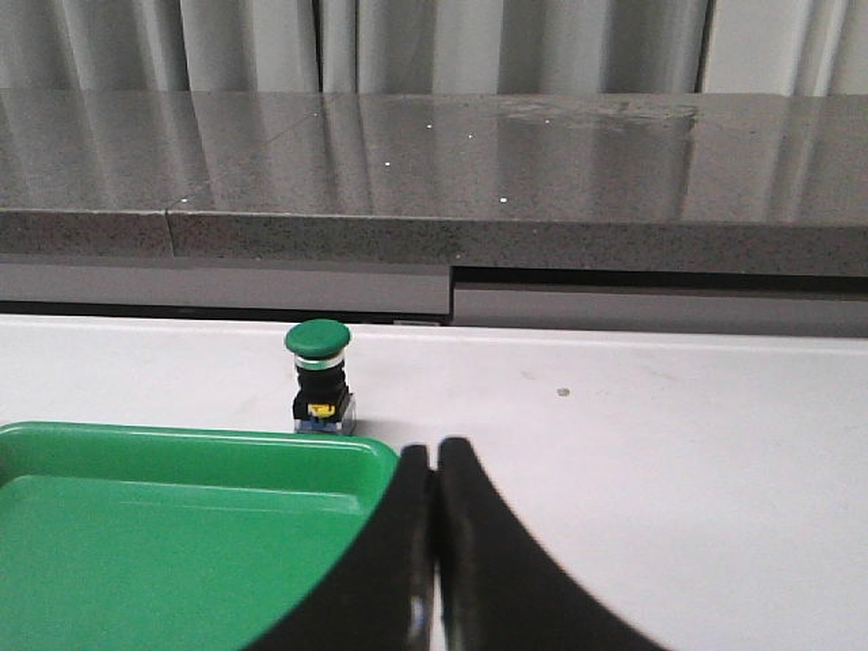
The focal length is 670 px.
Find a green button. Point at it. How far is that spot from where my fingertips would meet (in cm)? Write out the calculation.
Where the fingertips would meet: at (447, 493), depth ≈ 11.7 cm
Green button: at (318, 338), depth ≈ 38.7 cm
Ahead = object depth - fingertip depth = 38.7 - 11.7 = 27.0 cm
Right of the fingertips ≈ -6.8 cm
Down from the fingertips ≈ -1.5 cm
Total distance = √(ahead² + right² + down²) = √(27.0² + (-6.8)² + (-1.5)²) = 27.9 cm
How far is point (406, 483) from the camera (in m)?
0.096
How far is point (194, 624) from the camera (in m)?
0.303
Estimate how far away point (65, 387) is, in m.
0.487
